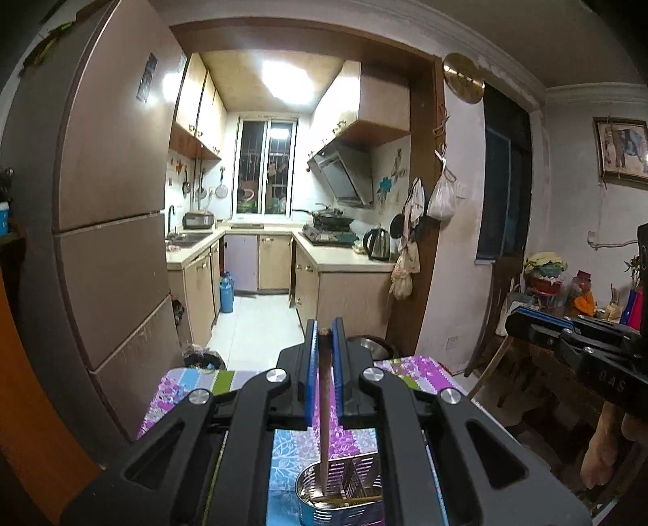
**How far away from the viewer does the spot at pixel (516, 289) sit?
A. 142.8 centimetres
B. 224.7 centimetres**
A.

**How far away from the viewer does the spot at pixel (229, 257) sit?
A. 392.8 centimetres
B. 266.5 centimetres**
B.

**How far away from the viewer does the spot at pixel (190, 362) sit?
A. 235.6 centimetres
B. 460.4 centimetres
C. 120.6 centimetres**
C.

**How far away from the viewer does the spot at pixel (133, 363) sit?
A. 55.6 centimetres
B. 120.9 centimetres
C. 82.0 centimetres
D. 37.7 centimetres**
A.

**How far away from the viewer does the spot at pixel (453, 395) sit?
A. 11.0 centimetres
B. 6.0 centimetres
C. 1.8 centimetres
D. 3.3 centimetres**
B.

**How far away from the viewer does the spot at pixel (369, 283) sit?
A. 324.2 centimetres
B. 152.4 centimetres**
B.

